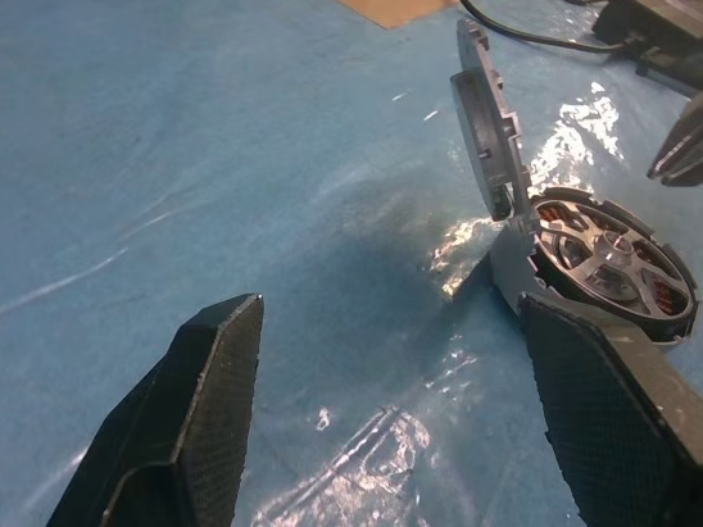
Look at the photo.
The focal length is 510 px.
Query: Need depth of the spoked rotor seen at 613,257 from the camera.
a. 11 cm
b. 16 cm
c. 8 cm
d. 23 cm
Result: d
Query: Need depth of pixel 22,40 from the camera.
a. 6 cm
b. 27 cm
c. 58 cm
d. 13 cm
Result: b
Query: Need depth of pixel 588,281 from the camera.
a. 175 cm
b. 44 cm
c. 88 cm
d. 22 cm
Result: d
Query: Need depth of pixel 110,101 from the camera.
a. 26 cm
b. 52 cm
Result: a
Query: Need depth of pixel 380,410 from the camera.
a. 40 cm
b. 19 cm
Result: b
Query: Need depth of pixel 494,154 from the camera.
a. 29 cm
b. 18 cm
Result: b
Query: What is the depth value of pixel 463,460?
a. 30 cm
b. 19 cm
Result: b
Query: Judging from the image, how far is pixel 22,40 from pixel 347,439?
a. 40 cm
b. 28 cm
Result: b
